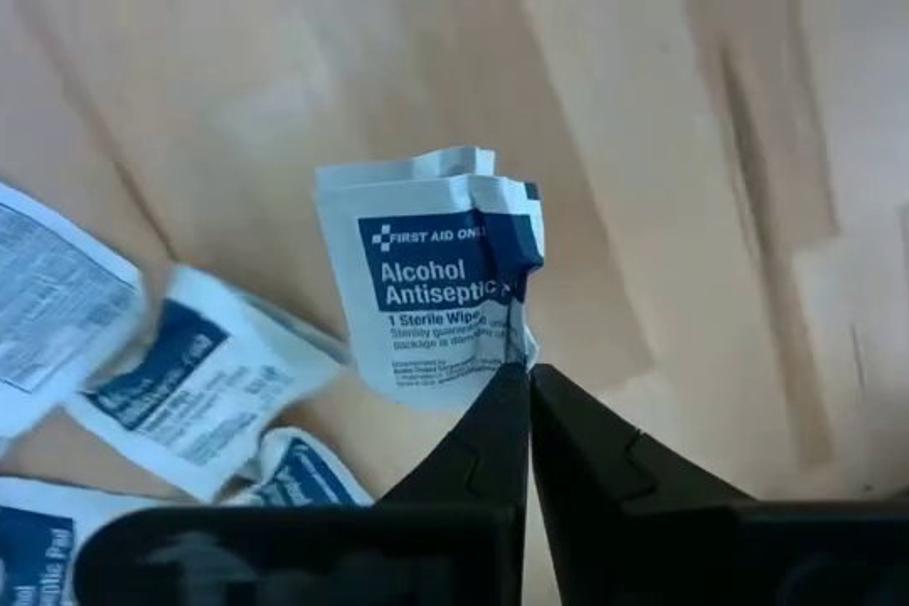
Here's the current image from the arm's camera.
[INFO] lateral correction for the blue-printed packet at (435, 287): left
